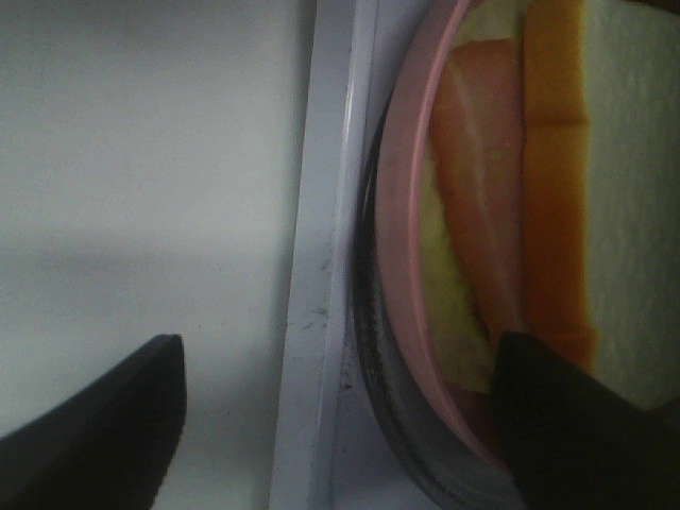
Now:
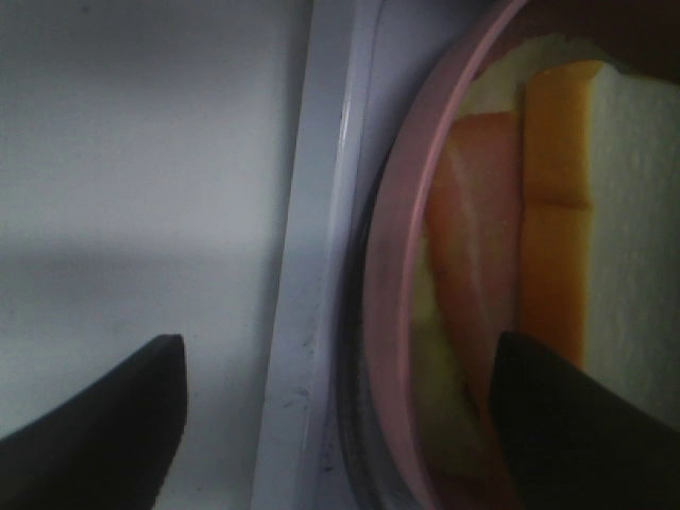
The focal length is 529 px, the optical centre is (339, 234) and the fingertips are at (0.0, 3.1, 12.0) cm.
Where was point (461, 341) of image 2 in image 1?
[469, 262]
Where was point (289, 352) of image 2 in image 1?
[308, 277]
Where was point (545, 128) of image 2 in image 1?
[543, 50]
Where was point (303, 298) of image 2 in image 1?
[319, 223]
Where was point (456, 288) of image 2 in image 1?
[463, 209]
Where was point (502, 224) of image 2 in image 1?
[505, 147]
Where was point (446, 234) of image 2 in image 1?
[453, 156]
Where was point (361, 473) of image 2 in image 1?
[379, 385]
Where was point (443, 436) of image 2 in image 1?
[455, 353]
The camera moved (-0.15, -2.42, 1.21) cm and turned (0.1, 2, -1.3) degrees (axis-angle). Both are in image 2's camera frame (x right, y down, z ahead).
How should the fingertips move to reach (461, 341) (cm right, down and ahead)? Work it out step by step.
Match in image 1: (469, 262)
Lens distortion: small
With the camera's turn undone = (469, 262) rotated by (-0.1, -2, 1.3) degrees = (449, 265)
Disparity in y = 265 - 341 = -76 px
Pixels from centre = 265 - 234 = 31 px
Depth = (focal length × move down - pixels from centre × move ahead) / disparity = (529 × (-2.42) - 31 × 1.21) / (-76) = (-1280.18 - 37.51) / (-76) = -1317.69 / (-76) = 17.3 cm
Right of the camera = (x - centre x) × depth / focal length = (461 - 339) × 17.3 / 529 = 4.0 cm
Down from the camera = (y - centre y) × depth / focal length = (341 - 234) × 17.3 / 529 = 3.5 cm
From the fingertips = (right, down, depth) - fingertips = (4.0, 3.5, 17.3) - (0.0, 3.1, 12.0) = (4.0, 0.4, 5.3) cm
Between the fingers? no
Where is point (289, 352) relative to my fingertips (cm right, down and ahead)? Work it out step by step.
Match in image 1: (308, 277)
Lens distortion: small
With the camera's turn undone = (308, 277) rotated by (-0.1, -2, 1.3) degrees = (288, 277)
Disparity in y = 277 - 352 = -75 px
Pixels from centre = 277 - 234 = 43 px
Depth = (focal length × move down - pixels from centre × move ahead) / disparity = (529 × (-2.42) - 43 × 1.21) / (-75) = (-1280.18 - 52.03) / (-75) = -1332.21 / (-75) = 17.8 cm
Right of the camera = (x - centre x) × depth / focal length = (289 - 339) × 17.8 / 529 = -1.7 cm
Down from the camera = (y - centre y) × depth / focal length = (352 - 234) × 17.8 / 529 = 4.0 cm
From the fingertips = (right, down, depth) - fingertips = (-1.7, 4.0, 17.8) - (0.0, 3.1, 12.0) = (-1.7, 0.9, 5.8) cm
Between the fingers? no
